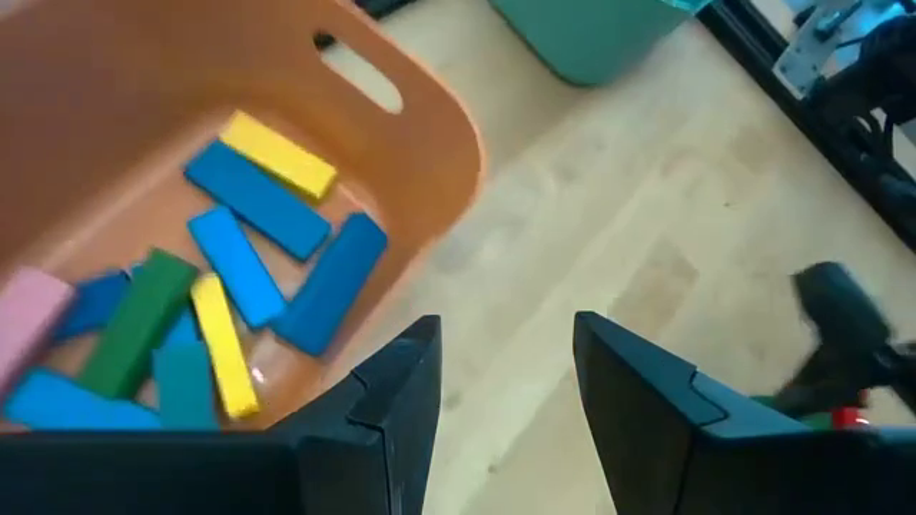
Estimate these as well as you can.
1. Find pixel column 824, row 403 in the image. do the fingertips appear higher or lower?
higher
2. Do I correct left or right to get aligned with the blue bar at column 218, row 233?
left
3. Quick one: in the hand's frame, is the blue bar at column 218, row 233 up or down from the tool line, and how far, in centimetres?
down: 2.0 cm
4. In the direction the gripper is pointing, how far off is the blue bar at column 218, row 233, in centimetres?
~16.0 cm
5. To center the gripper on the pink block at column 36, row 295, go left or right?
left
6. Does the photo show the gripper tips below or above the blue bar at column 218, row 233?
below
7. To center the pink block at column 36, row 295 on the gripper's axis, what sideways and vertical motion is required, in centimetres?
left: 21.2 cm and down: 3.4 cm
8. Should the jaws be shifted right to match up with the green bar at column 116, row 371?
no
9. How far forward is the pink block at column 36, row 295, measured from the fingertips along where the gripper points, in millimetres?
~102 mm
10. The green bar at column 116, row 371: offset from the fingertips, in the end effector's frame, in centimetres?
left: 17.7 cm, down: 7.0 cm and forward: 9.3 cm
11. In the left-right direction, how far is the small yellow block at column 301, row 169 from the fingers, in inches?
left: 4.5 in
